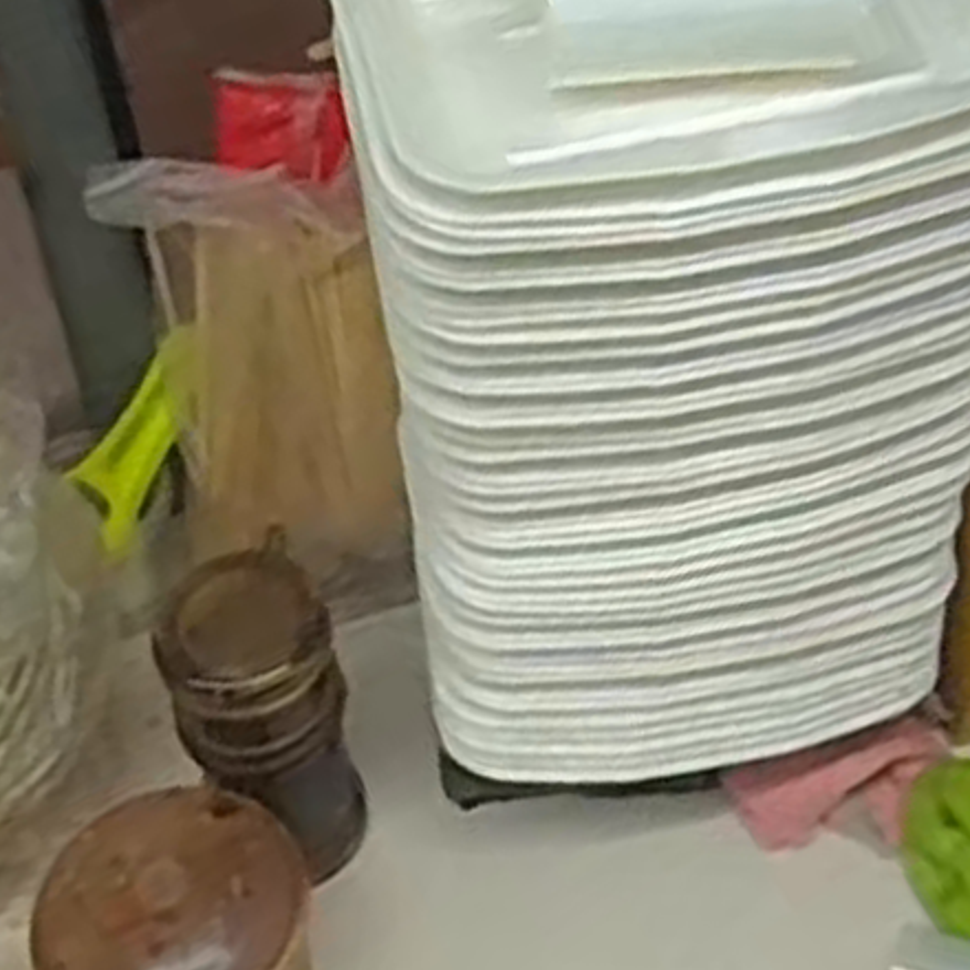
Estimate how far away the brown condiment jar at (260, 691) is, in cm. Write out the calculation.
Opposite edges: (221, 554), (324, 882)
Physical size ≈ 12.5 cm
Apparent size = √((324 − 221)² + (882 − 554)²) = 344 px
Focal length ≈ 1640 px
Depth = focal length × physical size ÷ apparent size = 1640 × 12.5 ÷ 344 = 59.6 cm
